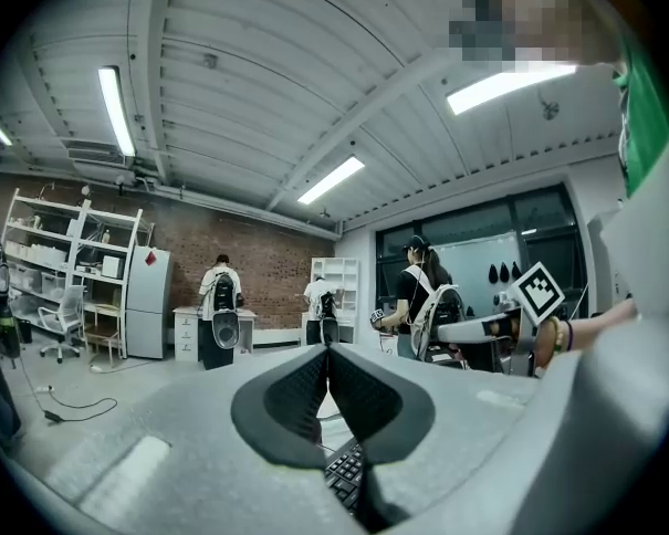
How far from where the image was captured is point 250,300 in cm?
290.6

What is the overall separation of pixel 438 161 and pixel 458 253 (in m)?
1.50

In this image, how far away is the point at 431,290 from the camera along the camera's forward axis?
3.288ft

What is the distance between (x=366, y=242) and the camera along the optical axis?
139.73 inches

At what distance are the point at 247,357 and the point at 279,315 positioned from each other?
3.583ft

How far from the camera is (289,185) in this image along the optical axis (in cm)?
226.1

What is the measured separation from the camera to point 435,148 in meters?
1.62

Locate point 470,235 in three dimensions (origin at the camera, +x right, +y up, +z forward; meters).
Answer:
(2.259, 0.501, 2.319)

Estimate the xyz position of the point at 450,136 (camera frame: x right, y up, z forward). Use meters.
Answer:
(1.356, 1.490, 1.389)

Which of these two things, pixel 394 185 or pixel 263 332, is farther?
pixel 263 332

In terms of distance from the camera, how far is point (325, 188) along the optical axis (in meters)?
2.07

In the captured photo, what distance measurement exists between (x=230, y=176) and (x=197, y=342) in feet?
8.51

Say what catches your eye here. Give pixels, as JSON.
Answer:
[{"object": "keyboard", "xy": [343, 474]}]

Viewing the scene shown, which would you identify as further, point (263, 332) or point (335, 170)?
point (263, 332)

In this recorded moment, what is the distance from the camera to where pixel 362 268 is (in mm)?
3560

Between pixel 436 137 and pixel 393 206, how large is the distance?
5.122 ft

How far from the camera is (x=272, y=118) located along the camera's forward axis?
52.39 inches

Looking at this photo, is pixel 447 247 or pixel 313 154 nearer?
pixel 313 154
